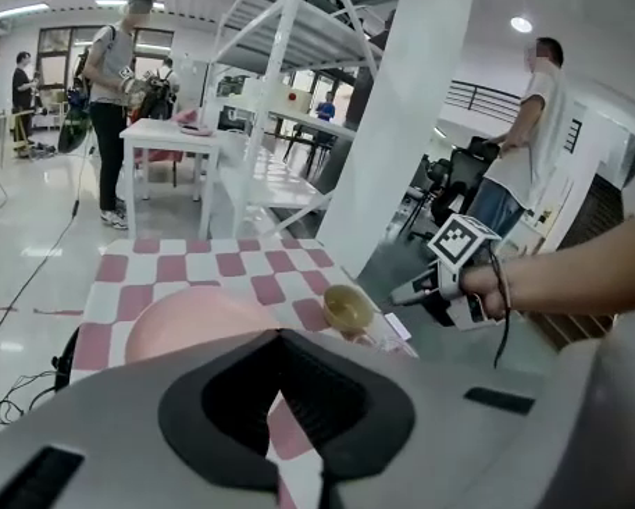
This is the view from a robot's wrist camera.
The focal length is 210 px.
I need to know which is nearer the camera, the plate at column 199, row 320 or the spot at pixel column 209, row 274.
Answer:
the plate at column 199, row 320
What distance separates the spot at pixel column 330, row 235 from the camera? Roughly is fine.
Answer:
106 cm
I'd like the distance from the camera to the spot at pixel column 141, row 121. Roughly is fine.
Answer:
100 cm
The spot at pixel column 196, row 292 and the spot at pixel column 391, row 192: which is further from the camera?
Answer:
the spot at pixel column 391, row 192
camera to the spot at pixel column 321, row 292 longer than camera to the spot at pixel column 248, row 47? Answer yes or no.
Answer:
no
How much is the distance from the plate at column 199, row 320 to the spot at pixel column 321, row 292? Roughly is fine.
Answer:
29 cm
